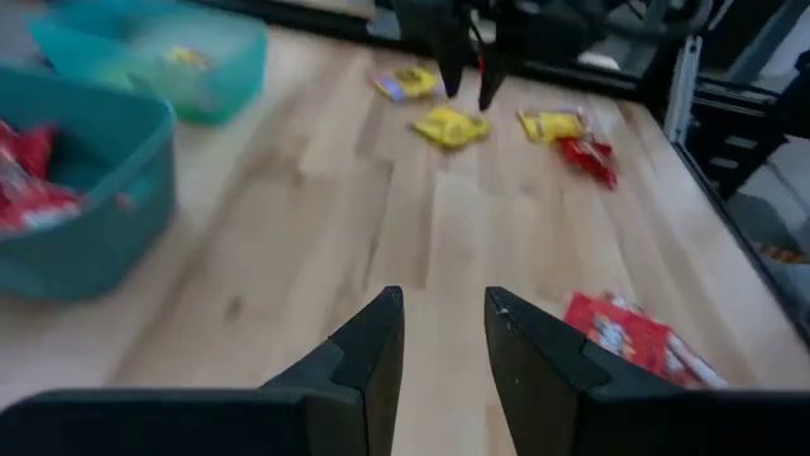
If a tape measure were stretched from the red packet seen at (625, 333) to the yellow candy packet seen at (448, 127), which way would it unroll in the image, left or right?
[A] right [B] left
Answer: [B]
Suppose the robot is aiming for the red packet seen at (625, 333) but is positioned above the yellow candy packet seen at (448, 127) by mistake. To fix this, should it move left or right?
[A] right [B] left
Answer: [A]
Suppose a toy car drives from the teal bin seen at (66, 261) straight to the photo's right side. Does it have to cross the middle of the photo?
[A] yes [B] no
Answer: [A]
